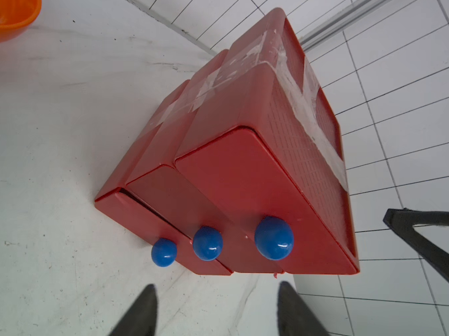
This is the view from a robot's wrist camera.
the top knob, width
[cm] Probably around 2.9 cm.
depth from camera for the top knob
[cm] The camera is 16.9 cm from the top knob.
